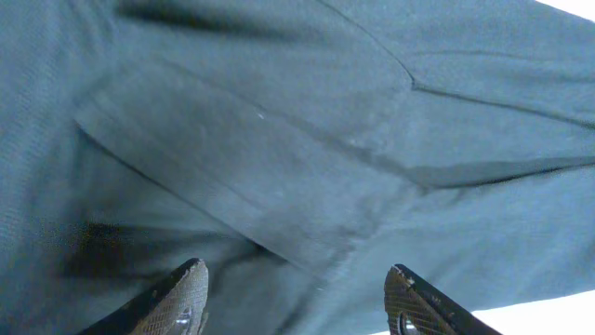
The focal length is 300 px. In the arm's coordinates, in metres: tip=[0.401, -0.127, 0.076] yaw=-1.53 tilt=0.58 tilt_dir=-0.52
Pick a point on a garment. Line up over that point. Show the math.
Garment: at (309, 140)
Spot straight below the gripper: (250, 231)
Gap right in the image ~ 0.036 m
Gap up in the image ~ 0.054 m
Image right, in the arm's axes = (cos(yaw), sin(yaw)) = (cos(-1.53), sin(-1.53)) = (0.041, -0.999)
Image up, in the arm's axes = (-sin(yaw), cos(yaw)) = (0.999, 0.041)
Move = gap right * image right + gap up * image up = 0.036 * (0.041, -0.999) + 0.054 * (0.999, 0.041) = (0.055, -0.034) m
Target = tip + move = (0.401, -0.127) + (0.055, -0.034) = (0.456, -0.161) m
Distance to move = sqrt(0.055**2 + (-0.034)**2) = 0.065 m
Lined up before moving (within 0.02 m)? 0.065 >= 0.02, so no
